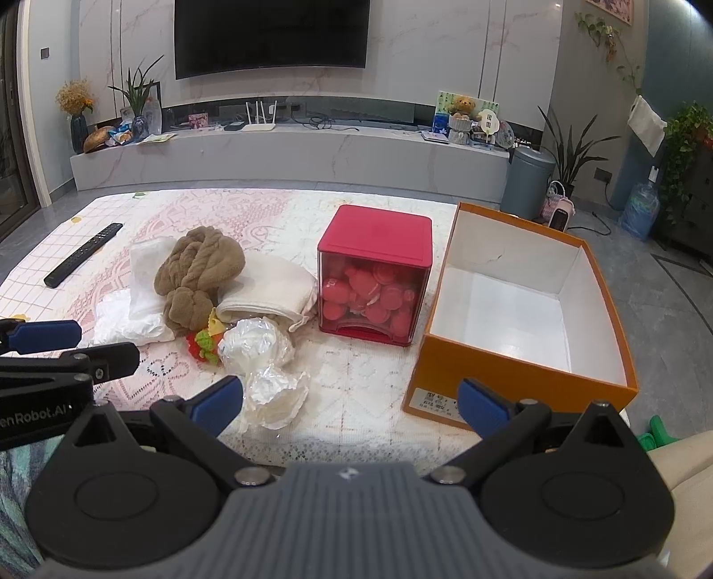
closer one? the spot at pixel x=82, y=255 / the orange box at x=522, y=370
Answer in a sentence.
Of the spot at pixel x=82, y=255 and the orange box at x=522, y=370, the shallower in depth is the orange box at x=522, y=370.
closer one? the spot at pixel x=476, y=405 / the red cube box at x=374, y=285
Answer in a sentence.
Of the spot at pixel x=476, y=405 and the red cube box at x=374, y=285, the shallower in depth is the spot at pixel x=476, y=405.
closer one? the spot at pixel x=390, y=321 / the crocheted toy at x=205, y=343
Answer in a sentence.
Of the spot at pixel x=390, y=321 and the crocheted toy at x=205, y=343, the shallower in depth is the crocheted toy at x=205, y=343.
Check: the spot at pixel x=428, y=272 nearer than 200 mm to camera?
no
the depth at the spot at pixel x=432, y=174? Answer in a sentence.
The spot at pixel x=432, y=174 lies at roughly 173.5 cm from the camera.
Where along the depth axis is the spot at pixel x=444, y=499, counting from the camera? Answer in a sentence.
Seen from the camera, the spot at pixel x=444, y=499 lies at a depth of 5.1 cm.
